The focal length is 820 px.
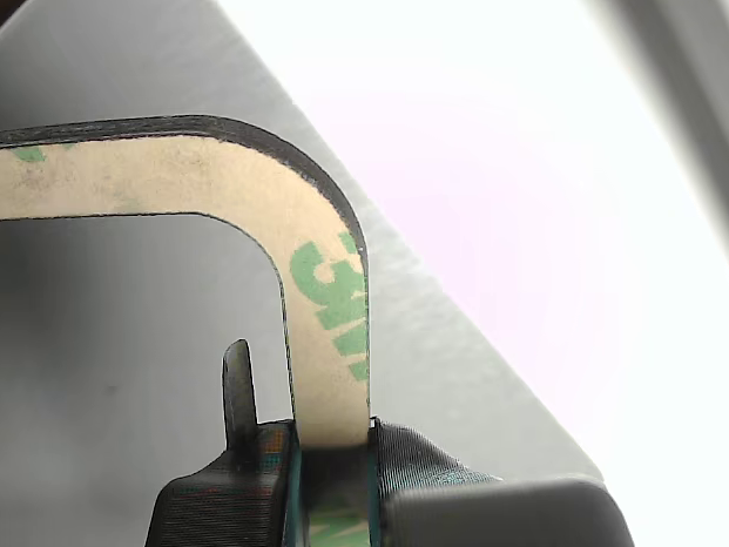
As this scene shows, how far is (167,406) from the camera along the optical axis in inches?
9.10

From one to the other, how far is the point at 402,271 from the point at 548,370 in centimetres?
6.1

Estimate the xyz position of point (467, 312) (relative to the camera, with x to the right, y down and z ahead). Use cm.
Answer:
(3.0, 1.1, 23.6)

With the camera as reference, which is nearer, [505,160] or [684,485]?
[505,160]

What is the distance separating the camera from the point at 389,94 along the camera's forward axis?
0.205 m

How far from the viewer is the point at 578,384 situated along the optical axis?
0.254 metres

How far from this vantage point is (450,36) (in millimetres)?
201

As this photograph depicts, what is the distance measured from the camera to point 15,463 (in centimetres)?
22.9

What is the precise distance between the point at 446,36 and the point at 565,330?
0.099 m

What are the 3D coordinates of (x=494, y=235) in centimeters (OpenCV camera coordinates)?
(3.7, -1.1, 22.7)

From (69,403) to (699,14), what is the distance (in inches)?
8.75

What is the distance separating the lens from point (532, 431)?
258mm

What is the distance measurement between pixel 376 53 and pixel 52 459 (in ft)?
0.512

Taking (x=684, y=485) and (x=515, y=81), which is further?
(x=684, y=485)

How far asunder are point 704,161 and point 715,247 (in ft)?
0.101

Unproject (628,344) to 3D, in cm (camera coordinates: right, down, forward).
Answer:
(8.6, 2.3, 25.1)

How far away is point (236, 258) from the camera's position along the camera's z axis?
21.6cm

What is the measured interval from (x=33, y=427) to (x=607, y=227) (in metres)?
0.185

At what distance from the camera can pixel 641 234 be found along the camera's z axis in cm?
23.6

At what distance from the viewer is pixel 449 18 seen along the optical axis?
0.199 metres

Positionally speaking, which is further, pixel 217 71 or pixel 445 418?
pixel 445 418
